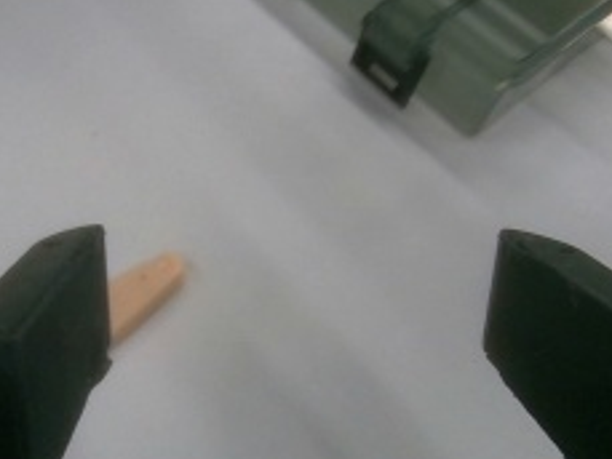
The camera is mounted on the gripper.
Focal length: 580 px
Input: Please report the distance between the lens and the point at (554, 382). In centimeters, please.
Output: 8 centimeters
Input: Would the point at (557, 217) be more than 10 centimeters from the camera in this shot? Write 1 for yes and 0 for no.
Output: 1
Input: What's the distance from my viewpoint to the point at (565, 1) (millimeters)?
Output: 246 millimeters
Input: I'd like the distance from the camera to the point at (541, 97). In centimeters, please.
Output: 23 centimeters
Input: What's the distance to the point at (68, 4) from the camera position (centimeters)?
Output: 23 centimeters
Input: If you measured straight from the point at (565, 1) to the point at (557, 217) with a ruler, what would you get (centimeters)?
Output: 10 centimeters
